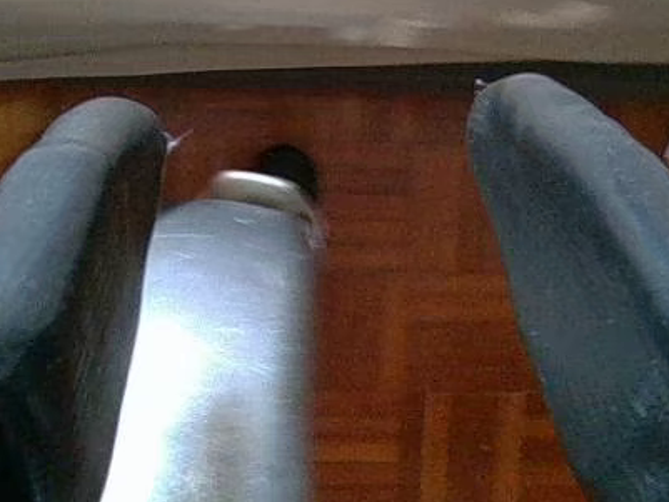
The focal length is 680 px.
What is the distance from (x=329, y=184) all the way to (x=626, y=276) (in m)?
0.623

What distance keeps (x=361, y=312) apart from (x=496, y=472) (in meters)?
0.233

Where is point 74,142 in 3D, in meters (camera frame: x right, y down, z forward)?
(-0.029, -0.012, 0.073)

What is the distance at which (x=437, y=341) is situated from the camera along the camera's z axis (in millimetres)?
723

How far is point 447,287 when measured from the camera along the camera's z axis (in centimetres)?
70.8

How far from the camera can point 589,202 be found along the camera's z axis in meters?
0.067

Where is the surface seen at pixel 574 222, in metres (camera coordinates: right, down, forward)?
(0.024, -0.003, 0.069)

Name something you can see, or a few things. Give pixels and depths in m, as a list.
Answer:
- wood floor (399, 296): 0.710 m

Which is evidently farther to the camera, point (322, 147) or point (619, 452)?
point (322, 147)

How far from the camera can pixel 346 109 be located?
0.650 m

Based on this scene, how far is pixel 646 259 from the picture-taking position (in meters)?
0.061

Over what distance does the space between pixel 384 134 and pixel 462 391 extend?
289 mm

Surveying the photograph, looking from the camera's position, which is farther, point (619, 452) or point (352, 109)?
point (352, 109)

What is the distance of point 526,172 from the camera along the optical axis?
0.079 metres

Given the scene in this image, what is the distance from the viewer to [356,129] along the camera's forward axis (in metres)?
0.660

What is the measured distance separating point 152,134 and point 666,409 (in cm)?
6.6

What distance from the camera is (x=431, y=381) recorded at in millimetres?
734
